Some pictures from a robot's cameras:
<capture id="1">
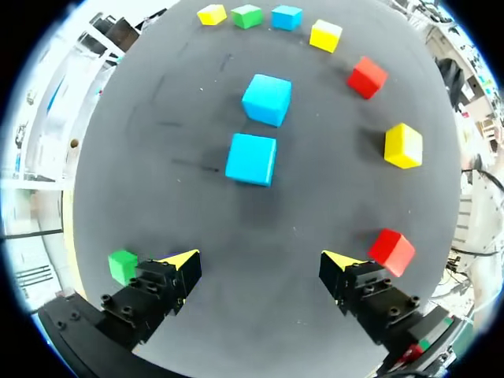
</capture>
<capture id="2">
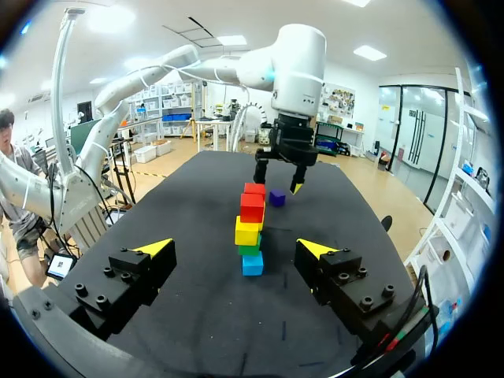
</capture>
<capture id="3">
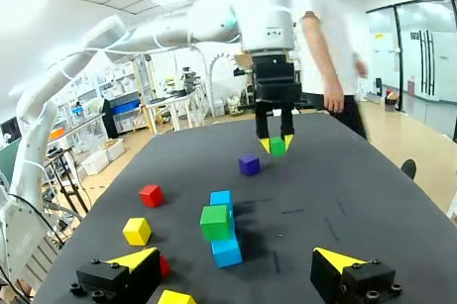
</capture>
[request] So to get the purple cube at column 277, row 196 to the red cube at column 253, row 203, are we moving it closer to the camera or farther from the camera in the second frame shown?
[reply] closer
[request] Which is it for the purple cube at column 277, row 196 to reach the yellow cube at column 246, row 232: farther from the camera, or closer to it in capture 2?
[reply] closer
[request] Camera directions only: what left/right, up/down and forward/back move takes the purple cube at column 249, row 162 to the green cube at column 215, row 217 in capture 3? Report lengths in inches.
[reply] left: 1.7, then down: 2.8, then back: 6.8
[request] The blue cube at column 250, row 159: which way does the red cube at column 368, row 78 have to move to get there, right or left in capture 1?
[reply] left
